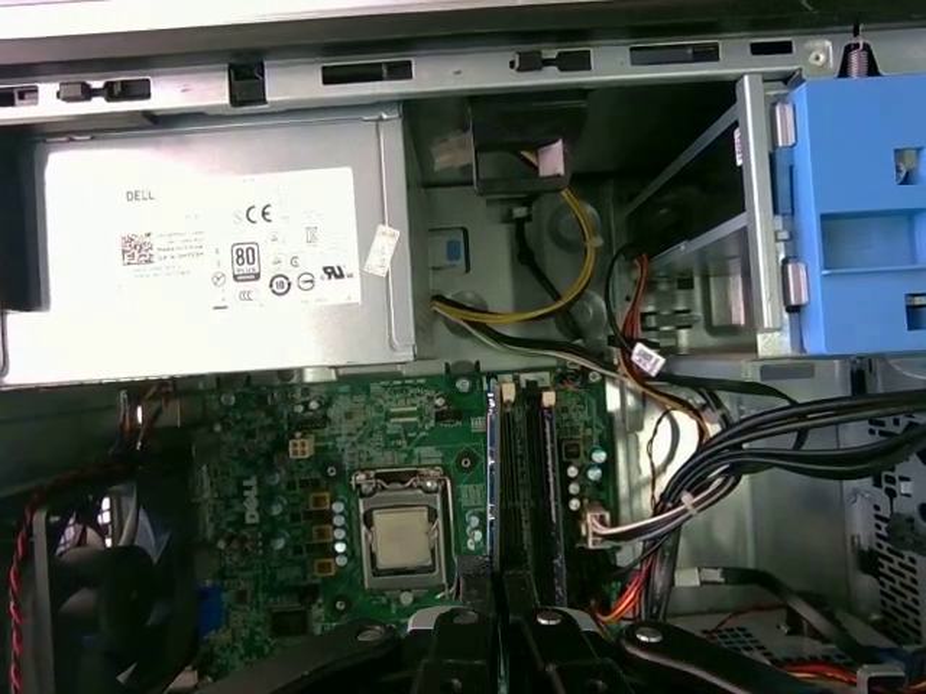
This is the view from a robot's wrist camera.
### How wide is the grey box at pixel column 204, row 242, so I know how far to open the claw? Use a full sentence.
The grey box at pixel column 204, row 242 is approximately 7.9 cm in width.

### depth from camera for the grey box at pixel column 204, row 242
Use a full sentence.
From the viewpoint of this photo, the grey box at pixel column 204, row 242 is 17.9 cm away.

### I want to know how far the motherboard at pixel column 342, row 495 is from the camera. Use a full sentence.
The distance between the lens and the motherboard at pixel column 342, row 495 is 31.7 cm.

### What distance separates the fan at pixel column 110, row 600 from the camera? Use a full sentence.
From the lens, the fan at pixel column 110, row 600 is about 21.0 cm away.

